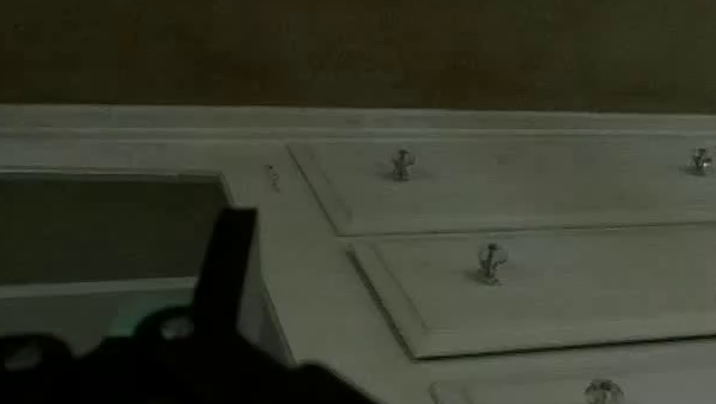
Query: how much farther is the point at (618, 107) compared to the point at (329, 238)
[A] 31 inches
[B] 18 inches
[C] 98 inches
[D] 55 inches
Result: B
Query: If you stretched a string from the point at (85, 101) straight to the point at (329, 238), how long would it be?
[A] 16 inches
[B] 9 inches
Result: A
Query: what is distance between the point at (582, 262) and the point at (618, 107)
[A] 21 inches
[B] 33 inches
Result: A
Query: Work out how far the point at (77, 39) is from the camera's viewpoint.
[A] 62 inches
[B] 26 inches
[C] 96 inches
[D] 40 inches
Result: D
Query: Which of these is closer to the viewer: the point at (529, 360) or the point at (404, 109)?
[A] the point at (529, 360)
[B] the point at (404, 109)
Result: A
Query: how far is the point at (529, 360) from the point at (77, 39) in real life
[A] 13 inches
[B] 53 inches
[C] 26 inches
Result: C
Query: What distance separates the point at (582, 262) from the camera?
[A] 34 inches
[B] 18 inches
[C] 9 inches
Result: A
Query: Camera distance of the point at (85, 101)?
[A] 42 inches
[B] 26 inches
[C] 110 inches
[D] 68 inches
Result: A
